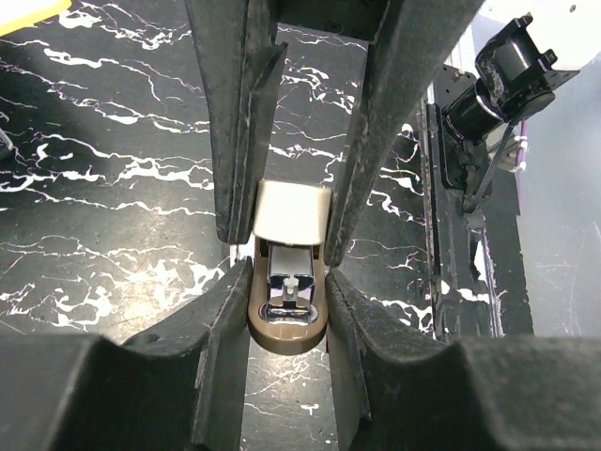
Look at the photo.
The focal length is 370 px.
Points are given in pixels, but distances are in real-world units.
**Question:** Based on this photo, what's the distance between point (276, 58) and point (26, 136)? Roughly is fine.
**Answer:** about 326 mm

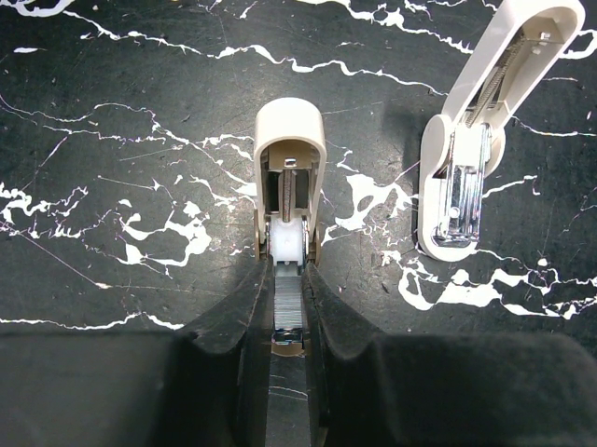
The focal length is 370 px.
**Question:** Based on this photo, what's the distance between point (513, 154) and point (46, 237)? Roughly is fine.
**Answer:** about 228 mm

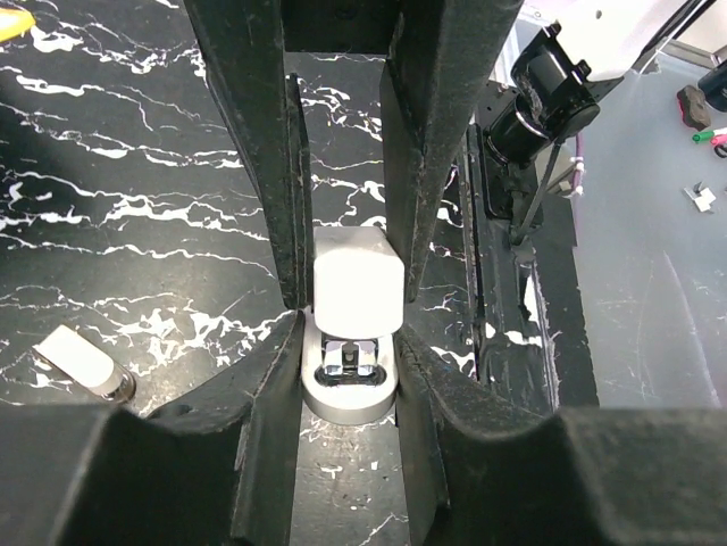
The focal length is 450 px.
**Question:** Based on this photo, what's the distance between point (582, 320) and point (21, 145)? Roughly is fine.
**Answer:** about 543 mm

